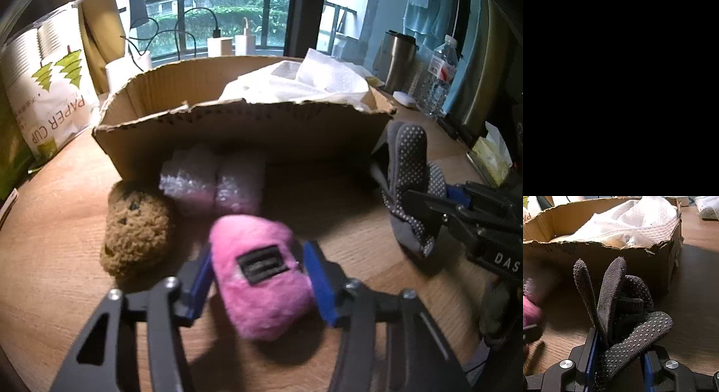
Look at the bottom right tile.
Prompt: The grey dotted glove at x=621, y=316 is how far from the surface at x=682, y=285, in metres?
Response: That's roughly 0.105 m.

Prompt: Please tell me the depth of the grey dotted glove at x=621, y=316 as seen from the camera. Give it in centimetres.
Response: Roughly 11.2 cm from the viewpoint.

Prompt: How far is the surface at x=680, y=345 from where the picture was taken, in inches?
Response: 5.5 in.

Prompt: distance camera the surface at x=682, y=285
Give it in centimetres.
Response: Roughly 18.7 cm.

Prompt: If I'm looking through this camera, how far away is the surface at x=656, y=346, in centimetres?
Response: 9.8 cm or so.

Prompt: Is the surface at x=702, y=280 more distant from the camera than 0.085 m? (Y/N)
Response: Y

